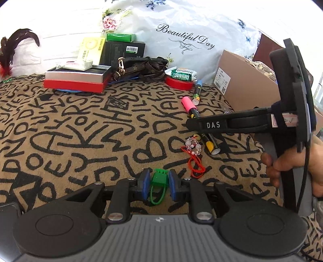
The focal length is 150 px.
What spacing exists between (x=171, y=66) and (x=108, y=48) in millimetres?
184

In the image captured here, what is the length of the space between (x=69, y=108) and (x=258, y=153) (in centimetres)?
33.8

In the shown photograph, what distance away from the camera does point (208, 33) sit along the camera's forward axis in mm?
333

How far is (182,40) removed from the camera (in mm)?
348

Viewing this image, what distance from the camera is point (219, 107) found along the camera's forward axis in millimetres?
320

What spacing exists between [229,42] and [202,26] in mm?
99

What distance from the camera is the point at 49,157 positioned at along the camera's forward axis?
5.77 inches

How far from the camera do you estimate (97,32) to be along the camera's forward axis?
0.318m

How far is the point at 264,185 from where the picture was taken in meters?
0.172

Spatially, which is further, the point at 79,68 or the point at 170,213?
the point at 79,68

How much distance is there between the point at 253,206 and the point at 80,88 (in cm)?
30.4

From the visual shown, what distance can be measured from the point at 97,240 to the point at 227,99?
1.298 feet

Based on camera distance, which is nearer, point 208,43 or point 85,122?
point 85,122

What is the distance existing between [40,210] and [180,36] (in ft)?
1.436

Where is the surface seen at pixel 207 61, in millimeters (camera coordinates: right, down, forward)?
(144, -226, 391)

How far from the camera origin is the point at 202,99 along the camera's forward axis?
1.076 feet

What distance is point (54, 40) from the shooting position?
0.297 meters

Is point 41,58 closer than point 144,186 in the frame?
No

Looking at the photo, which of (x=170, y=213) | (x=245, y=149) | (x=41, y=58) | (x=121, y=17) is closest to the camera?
(x=170, y=213)

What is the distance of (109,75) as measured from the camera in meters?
0.302

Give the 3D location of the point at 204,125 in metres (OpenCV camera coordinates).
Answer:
(0.050, -0.013, 0.160)

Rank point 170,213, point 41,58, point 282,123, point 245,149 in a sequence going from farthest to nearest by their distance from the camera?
point 41,58 → point 245,149 → point 170,213 → point 282,123

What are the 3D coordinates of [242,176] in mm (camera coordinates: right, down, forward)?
(116, 55, 181)
